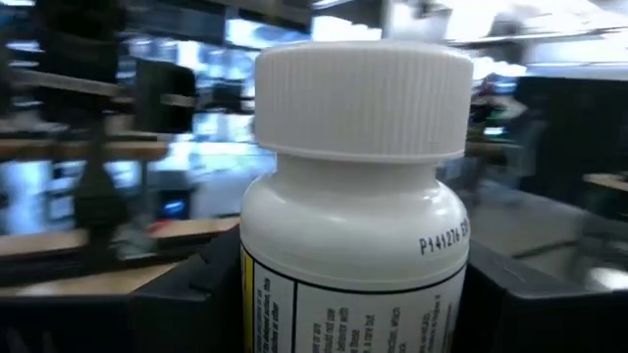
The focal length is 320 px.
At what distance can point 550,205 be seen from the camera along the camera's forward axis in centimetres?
395.4

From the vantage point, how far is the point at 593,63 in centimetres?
357.5

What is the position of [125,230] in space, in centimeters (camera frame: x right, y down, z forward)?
(-35.8, 11.0, 60.5)

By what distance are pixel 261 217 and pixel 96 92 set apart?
10.36 inches

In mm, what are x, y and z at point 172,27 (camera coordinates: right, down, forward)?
(-1878, -1951, 4240)

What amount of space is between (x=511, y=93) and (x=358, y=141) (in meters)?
4.596

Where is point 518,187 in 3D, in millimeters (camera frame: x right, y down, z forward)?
(2588, 180, 3966)

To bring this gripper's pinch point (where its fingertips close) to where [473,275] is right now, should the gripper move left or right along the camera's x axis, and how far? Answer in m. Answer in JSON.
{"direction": "right", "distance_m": 0.025}

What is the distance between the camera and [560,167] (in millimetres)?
3660

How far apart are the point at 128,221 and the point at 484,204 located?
411.1 cm

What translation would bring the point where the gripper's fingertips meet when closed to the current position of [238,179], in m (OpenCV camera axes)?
(-0.838, 0.054, 3.493)

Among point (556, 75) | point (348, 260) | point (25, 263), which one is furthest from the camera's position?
point (556, 75)

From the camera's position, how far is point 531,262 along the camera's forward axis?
256.4 cm

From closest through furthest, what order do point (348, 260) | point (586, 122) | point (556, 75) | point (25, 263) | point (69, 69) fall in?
1. point (348, 260)
2. point (69, 69)
3. point (25, 263)
4. point (586, 122)
5. point (556, 75)

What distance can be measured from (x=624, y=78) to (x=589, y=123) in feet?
1.884

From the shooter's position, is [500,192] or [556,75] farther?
[500,192]

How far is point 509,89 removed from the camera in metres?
3.818

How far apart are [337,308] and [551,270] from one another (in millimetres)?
3142

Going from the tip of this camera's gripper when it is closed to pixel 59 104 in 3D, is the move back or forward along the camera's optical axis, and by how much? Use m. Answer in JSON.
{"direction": "forward", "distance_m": 0.139}

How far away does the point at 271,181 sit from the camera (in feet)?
0.217

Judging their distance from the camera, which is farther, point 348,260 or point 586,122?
point 586,122

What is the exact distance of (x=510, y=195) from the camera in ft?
13.825

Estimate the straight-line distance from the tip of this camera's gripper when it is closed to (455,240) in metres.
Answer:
0.053

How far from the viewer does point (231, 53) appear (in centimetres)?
458.4

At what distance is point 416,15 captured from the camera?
470.9 cm

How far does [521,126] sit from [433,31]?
186.1 centimetres

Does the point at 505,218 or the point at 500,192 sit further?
the point at 500,192
